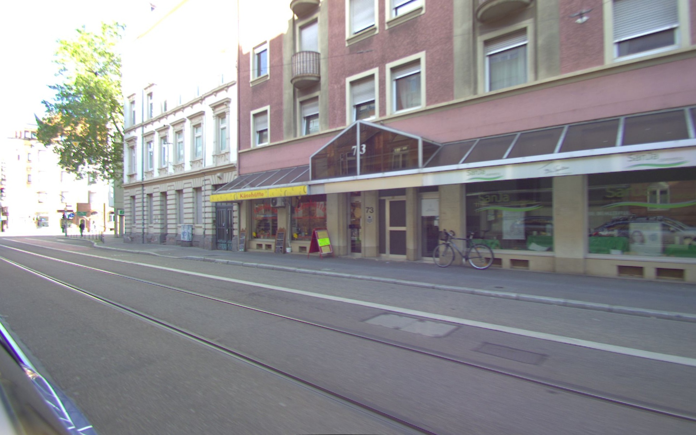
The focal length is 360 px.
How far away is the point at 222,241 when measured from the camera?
19828 mm

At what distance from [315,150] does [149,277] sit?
21.2 ft

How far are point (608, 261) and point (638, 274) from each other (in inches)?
23.8

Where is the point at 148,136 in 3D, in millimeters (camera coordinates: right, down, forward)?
(-13748, -5535, 25660)

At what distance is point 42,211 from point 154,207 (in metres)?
55.4

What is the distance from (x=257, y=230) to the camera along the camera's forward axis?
1899cm

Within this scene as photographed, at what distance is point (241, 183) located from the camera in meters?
16.9

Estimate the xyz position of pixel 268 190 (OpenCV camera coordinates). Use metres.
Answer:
(-2.93, -1.00, 14.27)

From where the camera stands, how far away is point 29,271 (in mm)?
11856

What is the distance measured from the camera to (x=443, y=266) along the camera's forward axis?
1063 cm

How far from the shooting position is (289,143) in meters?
15.8

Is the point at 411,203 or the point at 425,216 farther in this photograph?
the point at 425,216

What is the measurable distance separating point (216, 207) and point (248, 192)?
19.2 feet

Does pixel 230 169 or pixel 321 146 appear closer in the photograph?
pixel 321 146

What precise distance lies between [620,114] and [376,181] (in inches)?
242

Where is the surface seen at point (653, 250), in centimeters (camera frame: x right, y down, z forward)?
(735, 79, 854)

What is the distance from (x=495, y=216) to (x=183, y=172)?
1805 cm

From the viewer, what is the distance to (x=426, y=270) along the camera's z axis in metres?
10.0

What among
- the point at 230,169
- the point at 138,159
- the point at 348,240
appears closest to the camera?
the point at 348,240

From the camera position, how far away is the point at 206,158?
66.8 feet

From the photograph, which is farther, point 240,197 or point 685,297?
point 240,197

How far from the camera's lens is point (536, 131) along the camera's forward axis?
9.30m

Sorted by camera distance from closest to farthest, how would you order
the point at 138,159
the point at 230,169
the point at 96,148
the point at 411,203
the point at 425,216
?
the point at 411,203 → the point at 425,216 → the point at 230,169 → the point at 138,159 → the point at 96,148
